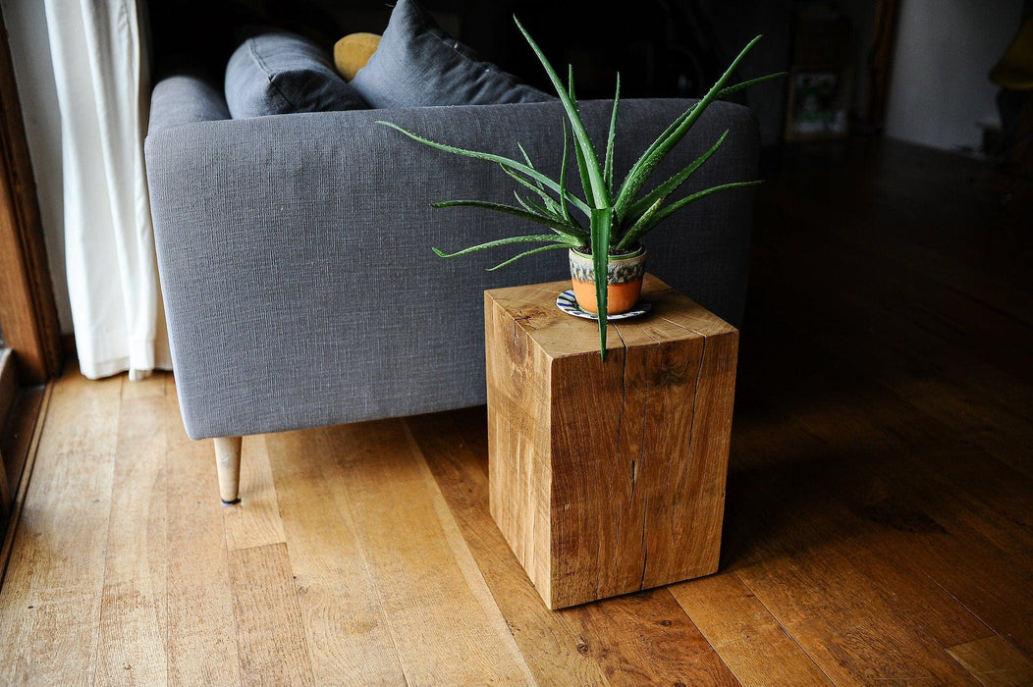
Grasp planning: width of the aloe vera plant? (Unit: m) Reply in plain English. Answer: roughly 0.56 m
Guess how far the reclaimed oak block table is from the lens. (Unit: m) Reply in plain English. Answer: It's 2.15 m away.
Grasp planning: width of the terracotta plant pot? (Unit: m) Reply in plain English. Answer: Maybe 0.11 m.
